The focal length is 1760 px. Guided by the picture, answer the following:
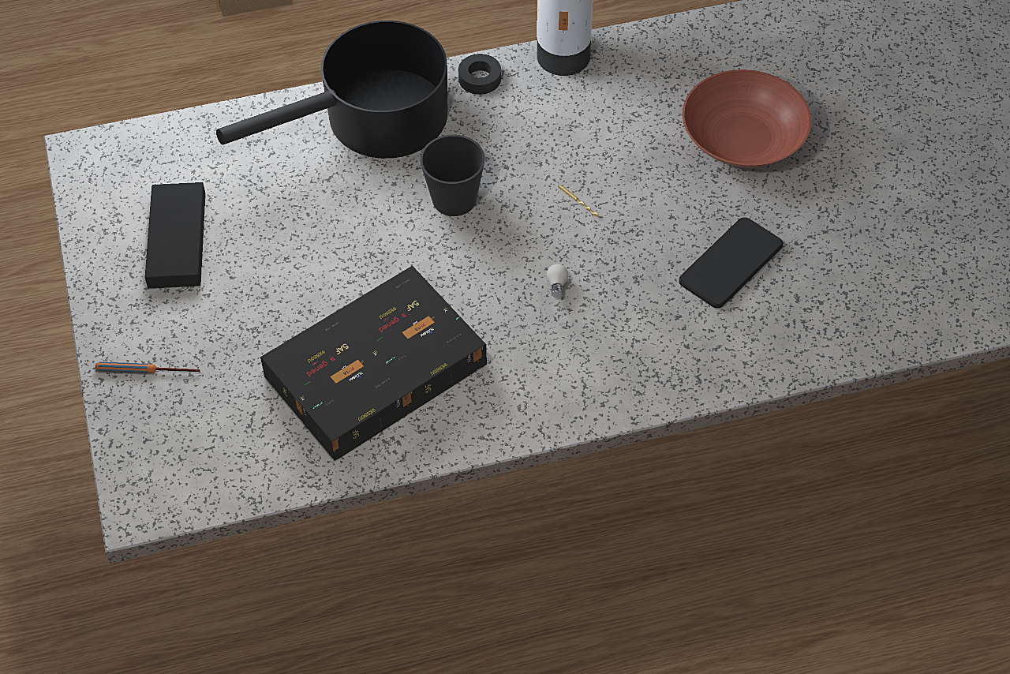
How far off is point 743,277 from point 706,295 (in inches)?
2.26

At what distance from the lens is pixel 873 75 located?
248.3cm

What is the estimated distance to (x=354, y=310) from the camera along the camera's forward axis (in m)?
2.196

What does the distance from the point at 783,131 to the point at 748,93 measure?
76 mm

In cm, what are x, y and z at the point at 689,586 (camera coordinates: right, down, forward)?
(28.3, 38.3, 270.9)

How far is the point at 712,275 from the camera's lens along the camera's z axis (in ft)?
7.451

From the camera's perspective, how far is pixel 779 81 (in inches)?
95.37

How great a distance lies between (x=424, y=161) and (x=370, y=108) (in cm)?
18.7

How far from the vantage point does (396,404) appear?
6.971ft

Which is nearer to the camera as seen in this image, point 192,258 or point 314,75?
point 192,258

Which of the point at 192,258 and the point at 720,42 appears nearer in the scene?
the point at 192,258

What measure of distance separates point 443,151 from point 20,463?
97.9 centimetres

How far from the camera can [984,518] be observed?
9.103 ft

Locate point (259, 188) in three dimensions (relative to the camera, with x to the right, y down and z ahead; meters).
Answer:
(-0.330, -0.200, 2.372)

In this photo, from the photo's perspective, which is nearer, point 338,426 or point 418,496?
point 338,426

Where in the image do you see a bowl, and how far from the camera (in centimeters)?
(746, 117), 243.3 centimeters

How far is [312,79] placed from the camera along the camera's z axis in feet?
10.924

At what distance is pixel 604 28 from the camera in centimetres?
254.0

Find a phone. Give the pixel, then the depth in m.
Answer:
(731, 262), 2.283 m
